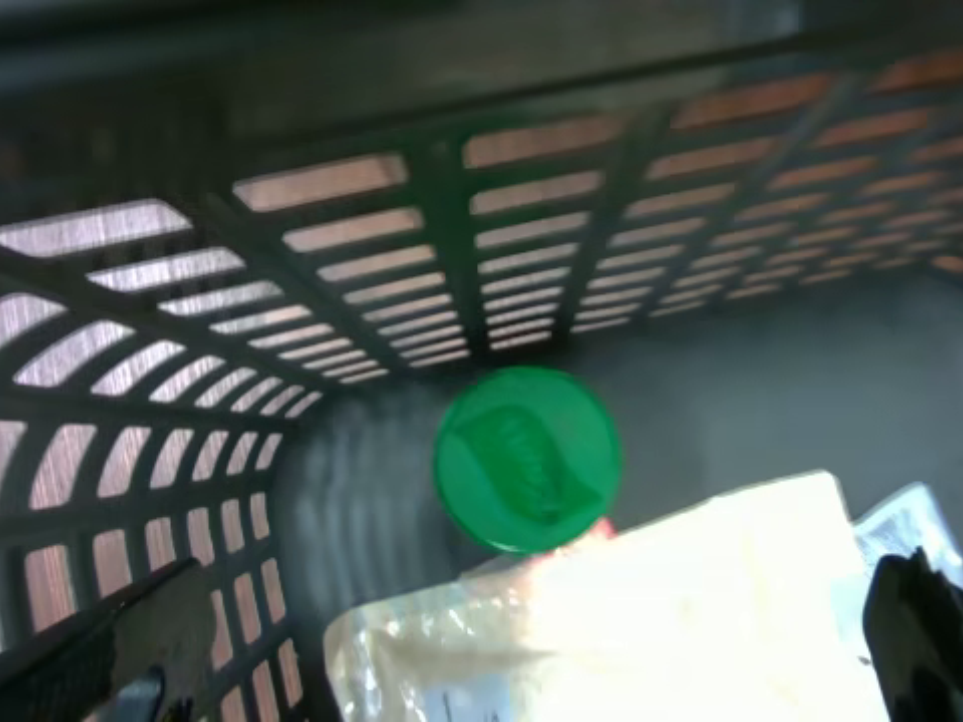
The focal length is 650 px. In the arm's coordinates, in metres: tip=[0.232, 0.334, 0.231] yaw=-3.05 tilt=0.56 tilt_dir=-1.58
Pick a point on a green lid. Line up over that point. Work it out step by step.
Green lid: at (526, 444)
Where the gripper would land: (516, 497)
Offset right in the picture ≈ 0.004 m
Offset up in the picture ≈ 0.018 m
Picture right, in the arm's axes = (cos(yaw), sin(yaw)) = (cos(-3.05), sin(-3.05)) = (-0.996, -0.091)
Picture up, in the arm's axes = (-sin(yaw), cos(yaw)) = (0.091, -0.996)
Move = offset right · picture right + offset up · picture up = 0.004 · (-0.996, -0.091) + 0.018 · (0.091, -0.996) = (-0.002, -0.018) m
New position = tip + move = (0.232, 0.334) + (-0.002, -0.018) = (0.230, 0.316) m
Length of the move = √((-0.002)² + (-0.018)²) = 0.018 m
Lined up before the move (within 0.02 m)? 0.018 < 0.02, so yes
